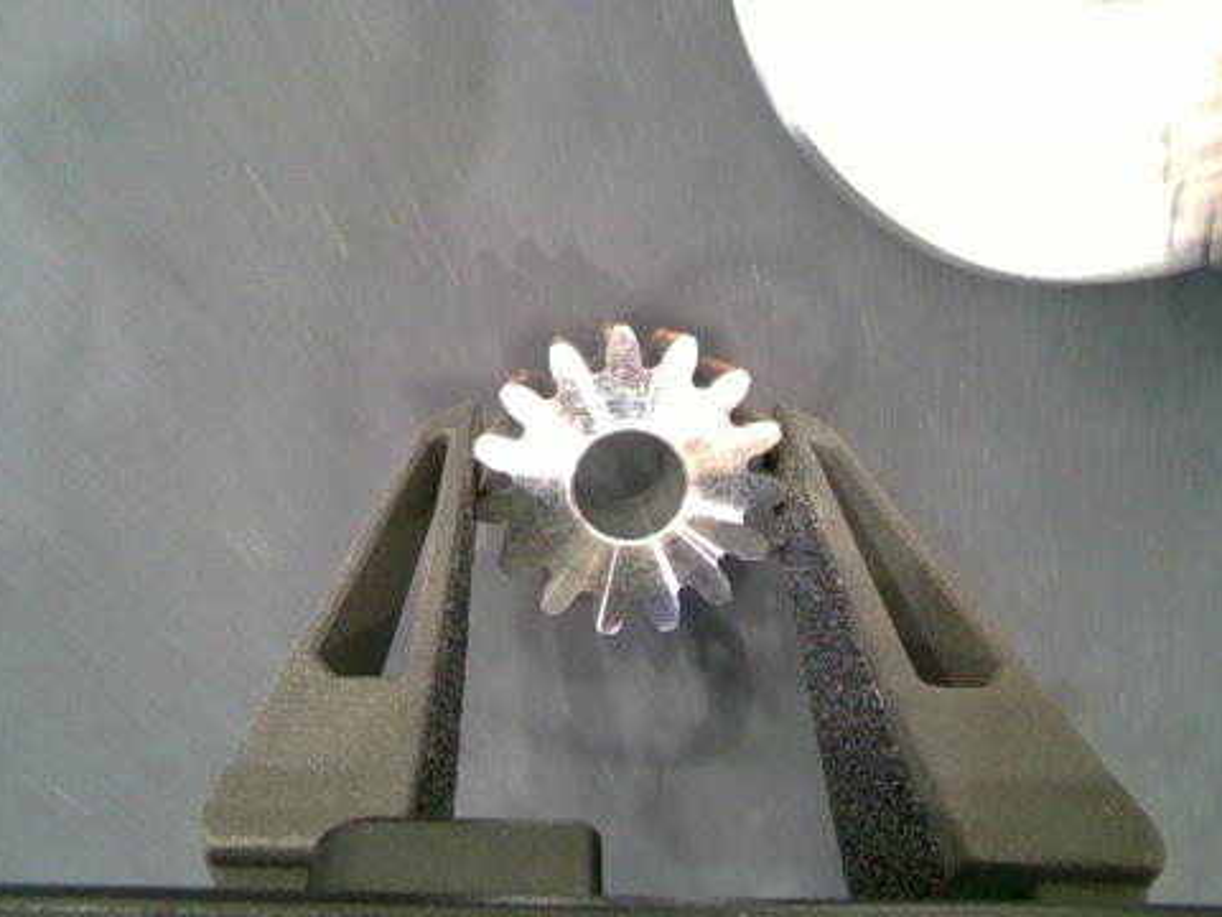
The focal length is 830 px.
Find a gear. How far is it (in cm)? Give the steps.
Location: (612, 538)
Opposite edges: (623, 324), (636, 601)
Size in the image = sqrt((636 - 623)^2 + (601 - 324)^2) = 277 px
True size: about 4.1 cm
Depth = focal length * true size / size in the image = 830 * 4.1 / 277 = 12.3 cm
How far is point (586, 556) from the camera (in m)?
0.124
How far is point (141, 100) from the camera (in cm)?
15.2
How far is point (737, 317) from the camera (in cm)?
15.9
